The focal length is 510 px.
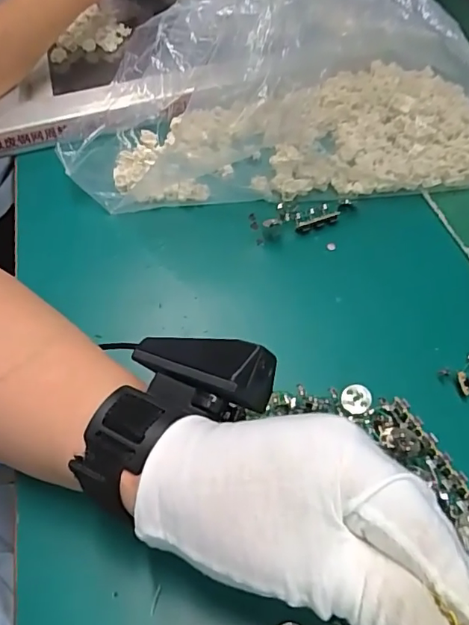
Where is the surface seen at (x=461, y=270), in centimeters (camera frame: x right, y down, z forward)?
(14.8, -2.8, 35.3)

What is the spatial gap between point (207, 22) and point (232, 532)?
0.395 meters

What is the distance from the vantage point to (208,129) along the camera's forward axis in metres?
0.426

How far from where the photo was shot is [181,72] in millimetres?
422

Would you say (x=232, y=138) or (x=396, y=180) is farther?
(x=232, y=138)

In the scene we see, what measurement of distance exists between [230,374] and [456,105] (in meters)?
0.336

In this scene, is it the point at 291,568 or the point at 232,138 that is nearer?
the point at 291,568

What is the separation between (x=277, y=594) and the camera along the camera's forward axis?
164 millimetres

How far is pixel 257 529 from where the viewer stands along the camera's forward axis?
16.6cm

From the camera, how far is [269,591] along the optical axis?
6.48 inches

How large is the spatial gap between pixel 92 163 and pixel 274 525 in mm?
317

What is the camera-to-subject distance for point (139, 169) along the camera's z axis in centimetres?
40.1

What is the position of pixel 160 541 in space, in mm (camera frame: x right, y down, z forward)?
(-28, 84, 184)

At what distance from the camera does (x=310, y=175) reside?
39.6 cm

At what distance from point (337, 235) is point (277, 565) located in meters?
0.256

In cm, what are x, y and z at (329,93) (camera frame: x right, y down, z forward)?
(7.9, -18.6, 44.2)

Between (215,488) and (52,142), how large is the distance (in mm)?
369

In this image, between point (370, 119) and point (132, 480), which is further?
point (370, 119)

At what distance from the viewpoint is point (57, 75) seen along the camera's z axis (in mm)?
532

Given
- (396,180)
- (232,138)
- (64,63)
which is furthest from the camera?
(64,63)

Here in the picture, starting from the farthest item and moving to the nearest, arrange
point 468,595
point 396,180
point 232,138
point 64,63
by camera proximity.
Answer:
point 64,63 > point 232,138 > point 396,180 > point 468,595

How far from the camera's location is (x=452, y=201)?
0.391 m

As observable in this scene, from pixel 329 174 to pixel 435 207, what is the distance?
7.9 cm
